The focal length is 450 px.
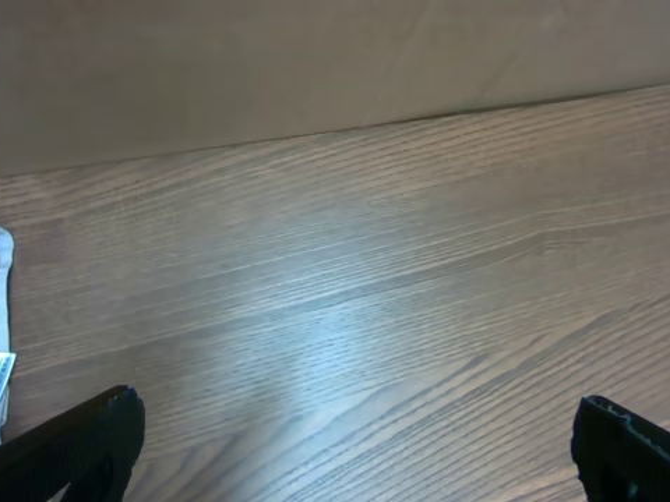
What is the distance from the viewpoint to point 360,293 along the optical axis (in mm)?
423

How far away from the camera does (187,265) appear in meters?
0.400

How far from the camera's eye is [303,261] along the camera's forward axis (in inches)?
16.59

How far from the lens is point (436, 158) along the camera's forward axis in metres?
0.481

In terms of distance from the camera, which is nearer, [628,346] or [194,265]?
[194,265]

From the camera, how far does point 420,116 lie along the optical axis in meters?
0.489

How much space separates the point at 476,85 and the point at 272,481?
412 mm

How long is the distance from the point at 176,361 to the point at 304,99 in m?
0.244

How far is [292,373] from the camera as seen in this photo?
0.391 meters

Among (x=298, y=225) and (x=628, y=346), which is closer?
(x=298, y=225)

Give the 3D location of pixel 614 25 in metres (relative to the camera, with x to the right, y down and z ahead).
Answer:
(0.267, -0.215, 0.414)

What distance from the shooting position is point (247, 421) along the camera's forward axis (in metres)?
0.374

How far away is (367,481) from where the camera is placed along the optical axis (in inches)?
14.88

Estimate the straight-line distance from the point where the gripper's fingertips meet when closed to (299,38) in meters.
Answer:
0.281

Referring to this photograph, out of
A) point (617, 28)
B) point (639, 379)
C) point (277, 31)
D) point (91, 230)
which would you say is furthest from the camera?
point (639, 379)

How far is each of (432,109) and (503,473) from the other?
1.196ft

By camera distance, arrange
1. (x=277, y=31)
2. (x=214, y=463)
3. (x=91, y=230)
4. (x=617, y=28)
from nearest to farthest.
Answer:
(x=277, y=31) → (x=214, y=463) → (x=91, y=230) → (x=617, y=28)

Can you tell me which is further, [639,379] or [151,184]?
[639,379]

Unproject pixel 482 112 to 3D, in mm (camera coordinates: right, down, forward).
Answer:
(170, -160, 512)

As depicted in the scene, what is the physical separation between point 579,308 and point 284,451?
1.086ft

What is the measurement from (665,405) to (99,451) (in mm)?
551

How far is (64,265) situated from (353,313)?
245 mm

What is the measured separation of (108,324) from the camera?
0.375 meters

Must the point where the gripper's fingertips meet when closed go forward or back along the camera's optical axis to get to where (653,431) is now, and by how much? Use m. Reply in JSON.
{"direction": "back", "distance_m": 0.024}

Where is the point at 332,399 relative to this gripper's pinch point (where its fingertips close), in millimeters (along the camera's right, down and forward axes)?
(-6, 94, 296)

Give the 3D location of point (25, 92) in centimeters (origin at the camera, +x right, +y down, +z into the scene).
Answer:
(-19.4, -10.0, 29.3)

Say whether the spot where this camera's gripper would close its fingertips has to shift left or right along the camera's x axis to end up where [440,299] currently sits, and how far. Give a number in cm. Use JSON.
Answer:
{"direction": "right", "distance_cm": 9.8}
